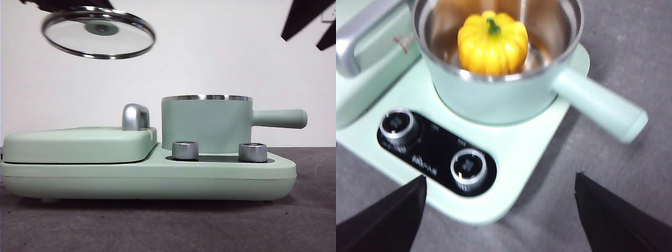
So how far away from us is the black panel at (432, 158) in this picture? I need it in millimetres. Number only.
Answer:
273
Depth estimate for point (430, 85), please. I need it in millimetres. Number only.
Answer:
314
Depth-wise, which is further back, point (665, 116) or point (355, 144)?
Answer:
point (665, 116)
